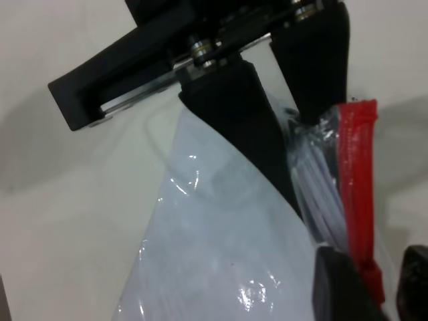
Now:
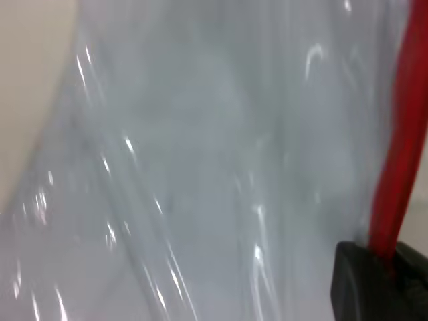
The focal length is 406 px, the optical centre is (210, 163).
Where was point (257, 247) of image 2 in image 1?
out of view
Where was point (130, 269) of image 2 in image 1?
out of view
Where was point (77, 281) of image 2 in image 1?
out of view
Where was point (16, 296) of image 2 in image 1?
out of view
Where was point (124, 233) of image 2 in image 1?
out of view
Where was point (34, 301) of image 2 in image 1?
out of view
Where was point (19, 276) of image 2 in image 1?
out of view
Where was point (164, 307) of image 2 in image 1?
out of view
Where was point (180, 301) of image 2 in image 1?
out of view
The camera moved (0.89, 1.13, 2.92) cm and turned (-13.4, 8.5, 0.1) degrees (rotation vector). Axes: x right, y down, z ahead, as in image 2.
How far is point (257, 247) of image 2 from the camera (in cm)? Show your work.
Same point in image 1: out of view, so can't triangulate
Depth ≈ 21.6 cm
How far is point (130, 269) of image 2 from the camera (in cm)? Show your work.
Same point in image 1: out of view, so can't triangulate
Depth ≈ 23.4 cm
